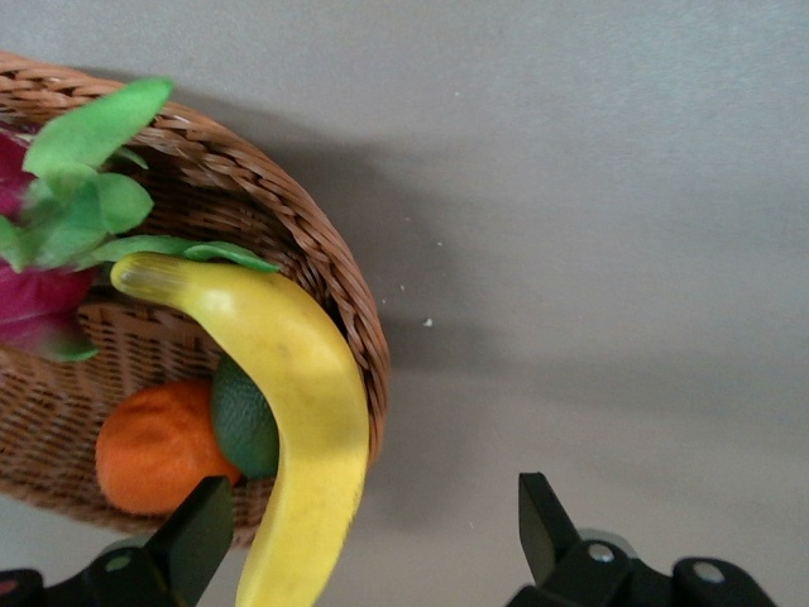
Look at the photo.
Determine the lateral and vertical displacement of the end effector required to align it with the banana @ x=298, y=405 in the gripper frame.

left by 31 mm / up by 18 mm

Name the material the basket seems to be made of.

Woven wicker

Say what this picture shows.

A woven basket holding a banana, an orange fruit, a dark green item and a pink item with green leaves sits on a plain grey surface, with black gripper fingers at the bottom edge.

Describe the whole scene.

A brown basket on the left holds several fruit-like items, including a yellow banana that hangs over the rim, a round orange one and a pink one with green leaves. The rest of the view is a mostly bare grey surface with soft shadows and a few tiny white specks. Two black gripper fingers reach in from the bottom.

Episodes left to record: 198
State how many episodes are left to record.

There are 198 episodes left to record.

